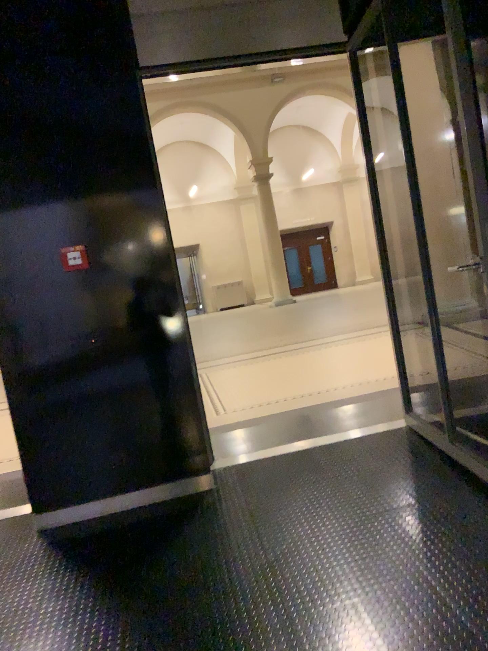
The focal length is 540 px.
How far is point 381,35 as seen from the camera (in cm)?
287

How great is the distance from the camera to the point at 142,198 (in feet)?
9.91

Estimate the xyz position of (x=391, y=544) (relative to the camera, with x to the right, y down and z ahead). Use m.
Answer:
(0.64, 0.97, 2.32)

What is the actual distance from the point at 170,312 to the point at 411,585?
5.98ft

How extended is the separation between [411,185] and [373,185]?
0.69 meters

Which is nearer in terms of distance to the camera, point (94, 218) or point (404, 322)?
point (94, 218)

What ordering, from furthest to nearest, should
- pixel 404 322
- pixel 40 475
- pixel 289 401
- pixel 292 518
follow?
pixel 289 401 → pixel 404 322 → pixel 40 475 → pixel 292 518

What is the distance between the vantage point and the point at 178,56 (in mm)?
3322

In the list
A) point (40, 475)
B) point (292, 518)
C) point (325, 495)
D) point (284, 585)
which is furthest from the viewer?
point (40, 475)

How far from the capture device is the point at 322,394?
486 centimetres

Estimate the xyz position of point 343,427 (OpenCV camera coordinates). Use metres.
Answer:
(0.72, 0.78, 3.87)

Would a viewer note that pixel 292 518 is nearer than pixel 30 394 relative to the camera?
Yes

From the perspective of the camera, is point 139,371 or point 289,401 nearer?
point 139,371

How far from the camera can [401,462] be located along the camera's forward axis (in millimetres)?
3076

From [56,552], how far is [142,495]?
0.53 m

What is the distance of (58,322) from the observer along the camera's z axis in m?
2.99

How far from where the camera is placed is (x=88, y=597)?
2.32m

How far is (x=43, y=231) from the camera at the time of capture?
298 centimetres

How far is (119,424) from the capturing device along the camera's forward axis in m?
3.12

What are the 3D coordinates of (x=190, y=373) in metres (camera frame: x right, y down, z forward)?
(-0.31, 0.32, 3.17)

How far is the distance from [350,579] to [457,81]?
2.03 m

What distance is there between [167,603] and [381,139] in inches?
157

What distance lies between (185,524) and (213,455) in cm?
84
